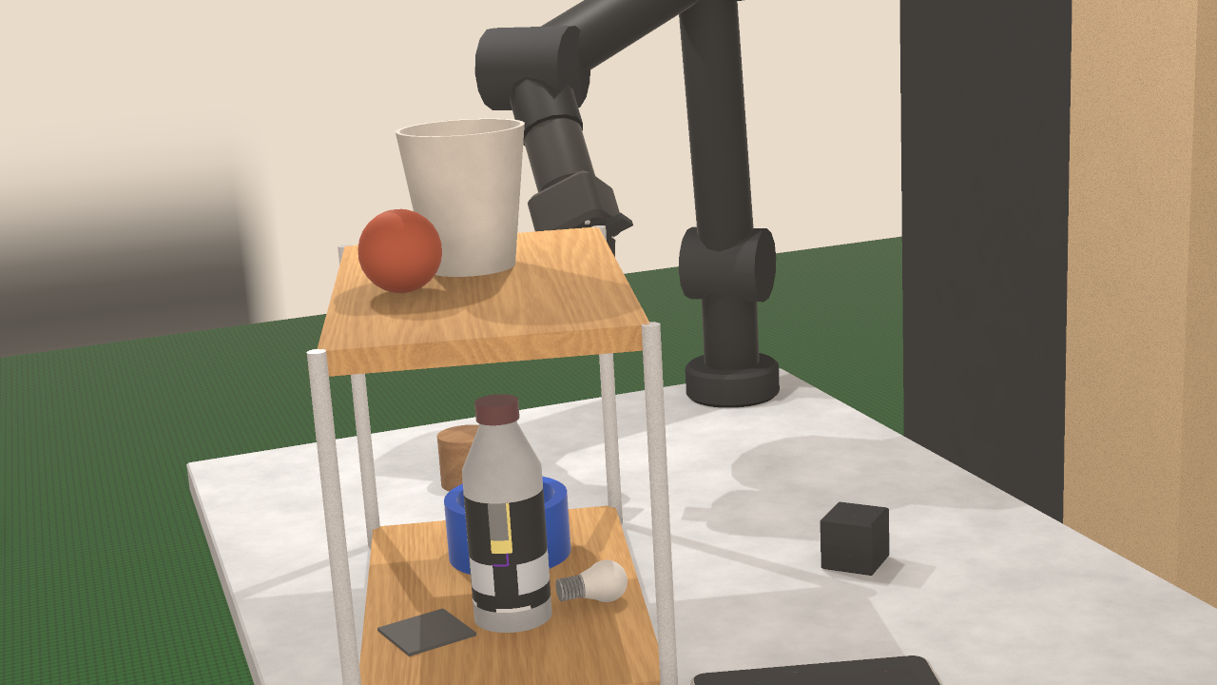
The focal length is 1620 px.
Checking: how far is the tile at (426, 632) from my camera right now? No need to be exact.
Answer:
1.1 meters
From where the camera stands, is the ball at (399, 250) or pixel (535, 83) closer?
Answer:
the ball at (399, 250)
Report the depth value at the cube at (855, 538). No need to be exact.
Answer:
1.2 meters
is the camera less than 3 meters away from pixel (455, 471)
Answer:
yes
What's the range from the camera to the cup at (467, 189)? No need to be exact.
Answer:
1.1 meters
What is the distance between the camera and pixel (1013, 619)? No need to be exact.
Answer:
1.1 meters
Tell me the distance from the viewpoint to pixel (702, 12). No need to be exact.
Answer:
1.5 meters
